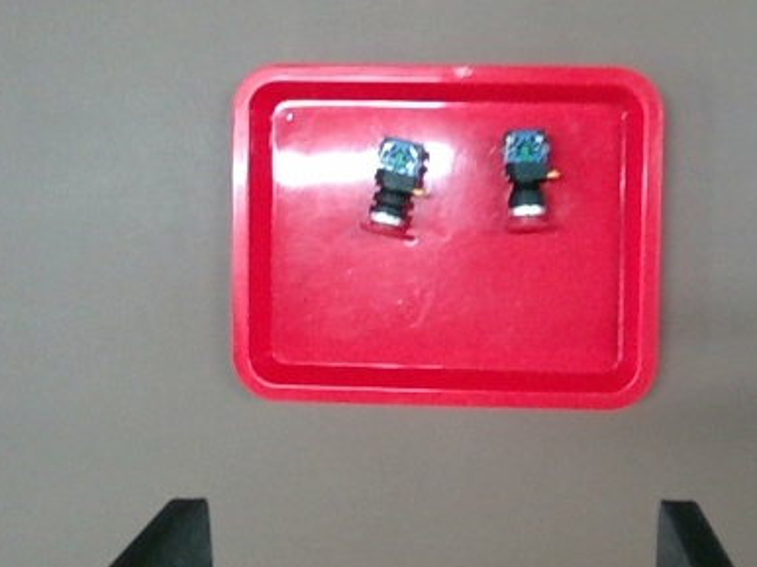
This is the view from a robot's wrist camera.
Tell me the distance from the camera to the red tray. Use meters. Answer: 0.623 m.
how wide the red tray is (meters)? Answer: 0.335 m.
